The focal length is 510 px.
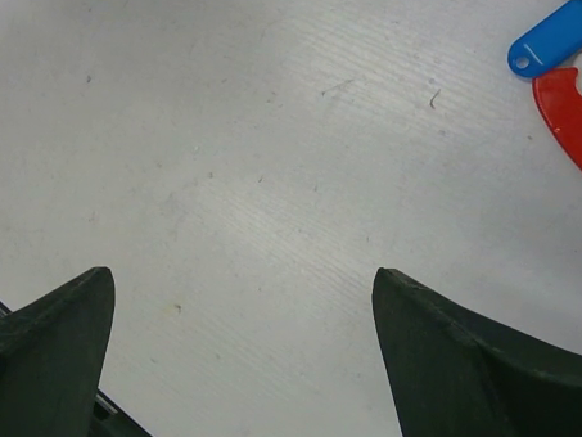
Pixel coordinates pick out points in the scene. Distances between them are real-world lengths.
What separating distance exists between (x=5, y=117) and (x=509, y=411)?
1.498ft

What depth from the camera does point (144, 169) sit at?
0.369 metres

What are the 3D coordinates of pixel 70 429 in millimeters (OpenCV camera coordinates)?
(-49, 47, 109)

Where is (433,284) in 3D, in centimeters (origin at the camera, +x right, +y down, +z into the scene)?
(8.3, 3.9, 30.2)

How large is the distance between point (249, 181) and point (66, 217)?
0.558 ft

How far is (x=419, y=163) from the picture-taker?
0.982 feet

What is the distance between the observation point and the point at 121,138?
0.375 meters

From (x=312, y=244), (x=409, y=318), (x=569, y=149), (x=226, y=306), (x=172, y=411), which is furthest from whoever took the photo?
(x=172, y=411)

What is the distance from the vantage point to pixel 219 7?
337mm

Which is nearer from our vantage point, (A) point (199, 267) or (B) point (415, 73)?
(B) point (415, 73)

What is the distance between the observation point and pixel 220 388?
361 mm

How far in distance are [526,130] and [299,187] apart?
13.2cm

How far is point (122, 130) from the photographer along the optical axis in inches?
14.72

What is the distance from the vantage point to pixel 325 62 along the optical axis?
314 millimetres

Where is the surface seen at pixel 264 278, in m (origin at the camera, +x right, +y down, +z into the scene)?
(-0.019, 0.040, 0.341)

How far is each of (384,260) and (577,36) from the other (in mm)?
153

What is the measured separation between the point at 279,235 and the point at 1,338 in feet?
0.825

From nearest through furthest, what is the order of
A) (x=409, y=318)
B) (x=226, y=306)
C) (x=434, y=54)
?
(x=409, y=318), (x=434, y=54), (x=226, y=306)

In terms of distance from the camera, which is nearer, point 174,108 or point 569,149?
point 569,149

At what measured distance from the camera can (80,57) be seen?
383 millimetres

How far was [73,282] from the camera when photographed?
12.8 centimetres

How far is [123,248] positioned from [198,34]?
0.553 feet

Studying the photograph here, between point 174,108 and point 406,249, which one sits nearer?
point 406,249
